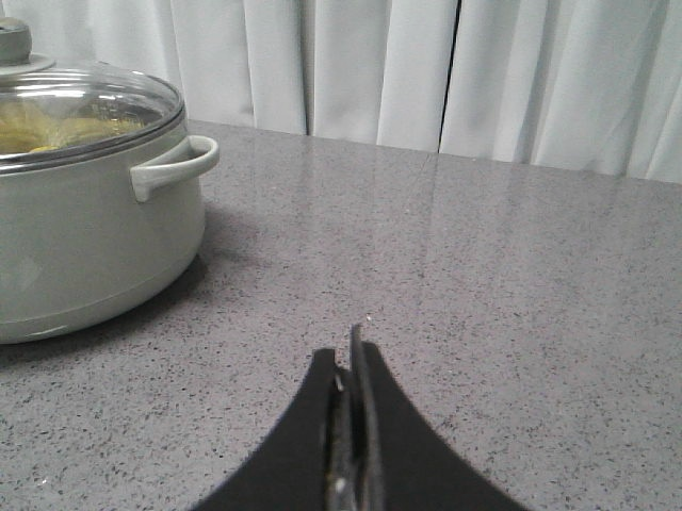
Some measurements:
* **depth reading for the pot seen at (86, 245):** 33.4 centimetres
* **point (90, 224) camera depth:** 32.9 centimetres
* **excess range of point (395, 332) relative to point (52, 309):** 5.4 centimetres
* **point (33, 322) depth value:** 33.8 centimetres
* **the pot seen at (86, 245) / point (33, 322) distance:** 6.0 centimetres
* **measured depth of point (102, 293):** 35.5 centimetres
* **viewer distance to point (91, 356):** 36.0 centimetres
* **point (401, 118) z-depth:** 73.9 centimetres
